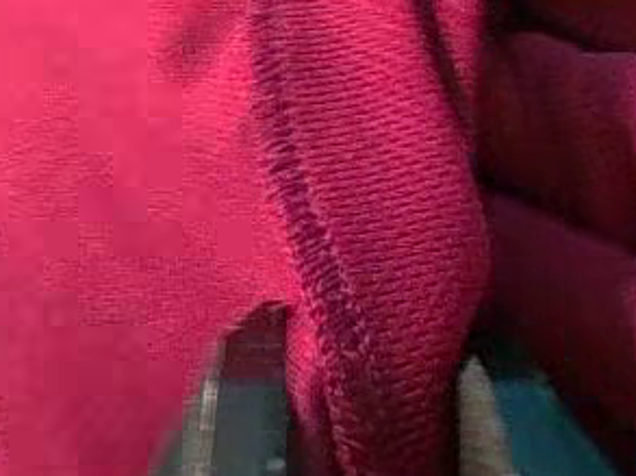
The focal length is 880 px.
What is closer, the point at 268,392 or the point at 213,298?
the point at 268,392

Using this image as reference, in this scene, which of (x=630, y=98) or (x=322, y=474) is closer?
(x=322, y=474)

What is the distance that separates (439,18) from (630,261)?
36mm

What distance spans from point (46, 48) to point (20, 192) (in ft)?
0.077

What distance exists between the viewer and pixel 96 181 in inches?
4.67

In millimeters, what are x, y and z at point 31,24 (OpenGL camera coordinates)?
(-44, 33, -133)

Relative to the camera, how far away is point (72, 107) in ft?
0.406

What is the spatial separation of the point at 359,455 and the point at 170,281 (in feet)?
0.129

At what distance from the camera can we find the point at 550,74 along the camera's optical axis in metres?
0.112

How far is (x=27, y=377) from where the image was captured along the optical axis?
0.111 metres

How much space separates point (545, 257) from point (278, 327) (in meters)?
0.033

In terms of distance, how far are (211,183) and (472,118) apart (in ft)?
0.111

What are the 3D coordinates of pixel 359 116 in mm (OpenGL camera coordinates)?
(4, 13, -91)

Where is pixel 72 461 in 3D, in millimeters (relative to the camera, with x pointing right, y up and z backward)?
(-26, -24, -93)

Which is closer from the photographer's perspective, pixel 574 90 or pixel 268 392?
pixel 268 392

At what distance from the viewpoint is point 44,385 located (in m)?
0.109

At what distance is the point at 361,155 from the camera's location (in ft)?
0.298

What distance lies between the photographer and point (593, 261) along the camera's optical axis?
0.104 meters

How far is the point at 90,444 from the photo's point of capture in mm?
94

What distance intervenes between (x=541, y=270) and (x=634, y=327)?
0.038ft

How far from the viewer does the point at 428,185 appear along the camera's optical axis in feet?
0.286
